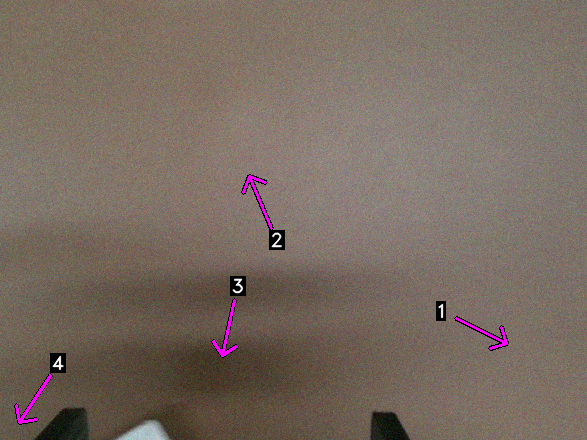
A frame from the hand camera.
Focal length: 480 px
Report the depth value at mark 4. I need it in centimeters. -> ~44.5 centimeters
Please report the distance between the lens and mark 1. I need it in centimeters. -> ~42.9 centimeters
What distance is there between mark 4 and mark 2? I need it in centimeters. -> ~33.1 centimeters
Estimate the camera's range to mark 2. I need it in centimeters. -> ~43.9 centimeters
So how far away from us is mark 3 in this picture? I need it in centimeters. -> ~43.9 centimeters
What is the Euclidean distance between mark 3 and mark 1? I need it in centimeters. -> ~25.5 centimeters
